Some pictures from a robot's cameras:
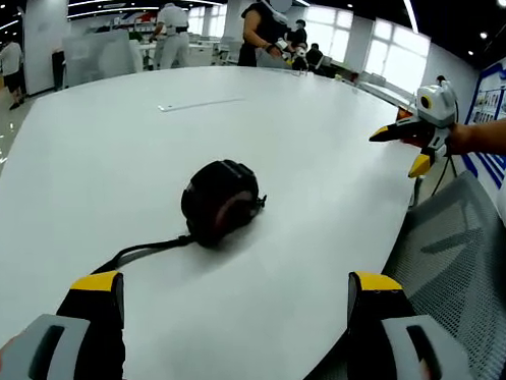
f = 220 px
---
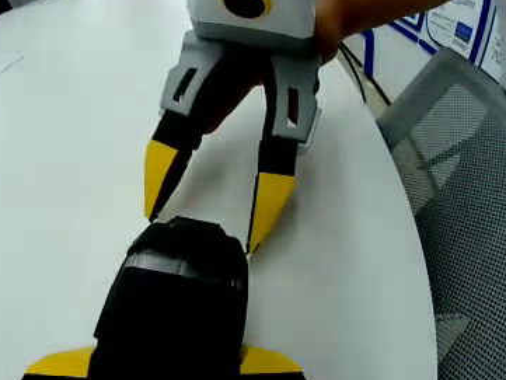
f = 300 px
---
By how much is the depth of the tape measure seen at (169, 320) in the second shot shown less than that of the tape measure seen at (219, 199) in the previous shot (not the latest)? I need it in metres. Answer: 0.12 meters
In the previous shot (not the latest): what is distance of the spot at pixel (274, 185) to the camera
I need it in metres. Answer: 0.36 meters
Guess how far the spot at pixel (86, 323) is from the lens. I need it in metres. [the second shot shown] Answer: 0.14 meters
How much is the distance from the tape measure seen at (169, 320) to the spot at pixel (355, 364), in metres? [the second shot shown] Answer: 0.15 meters
